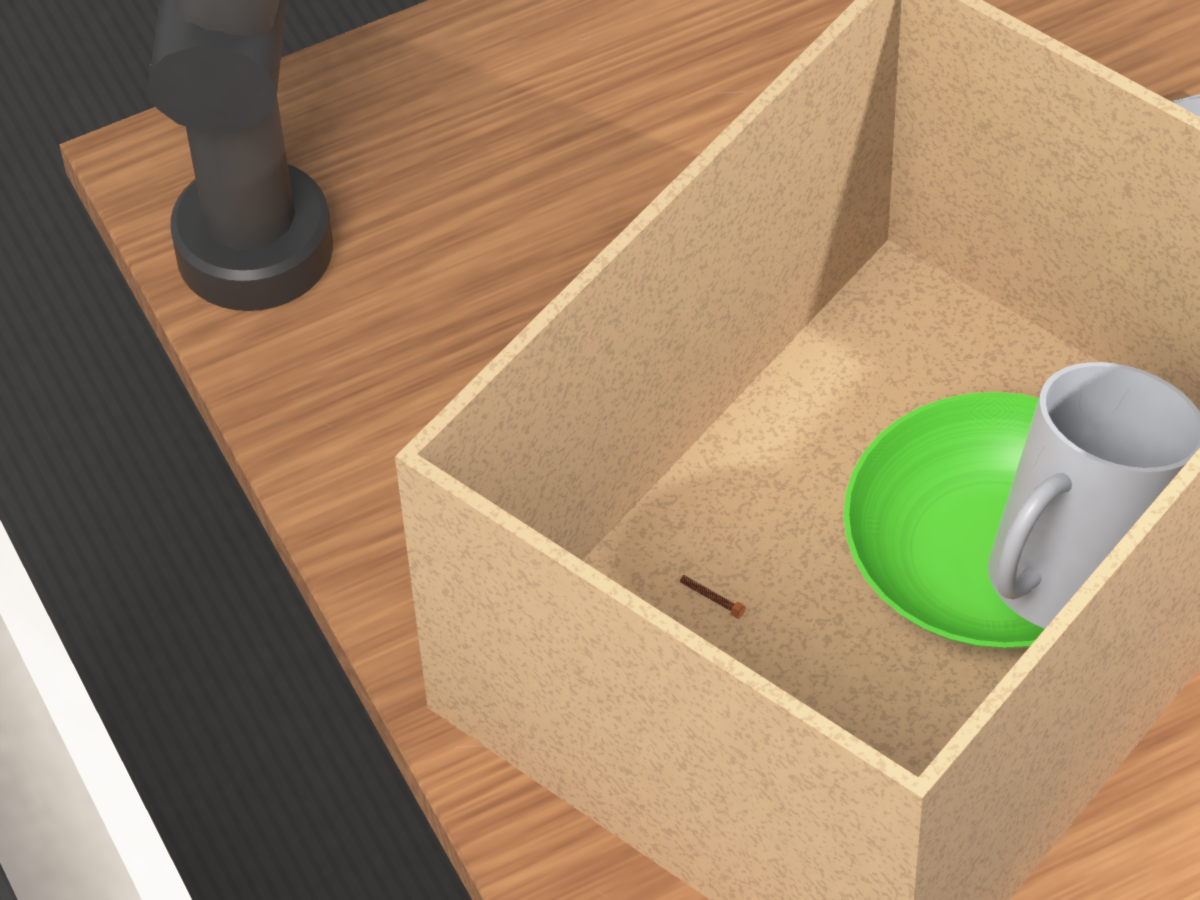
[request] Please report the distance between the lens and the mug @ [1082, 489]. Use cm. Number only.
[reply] 172
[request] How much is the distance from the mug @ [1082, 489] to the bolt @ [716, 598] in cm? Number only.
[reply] 23
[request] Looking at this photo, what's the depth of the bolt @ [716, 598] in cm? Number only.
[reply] 186
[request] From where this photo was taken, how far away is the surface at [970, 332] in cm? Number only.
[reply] 196
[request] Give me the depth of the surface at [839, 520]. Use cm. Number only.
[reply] 189
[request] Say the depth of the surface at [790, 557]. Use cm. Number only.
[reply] 188
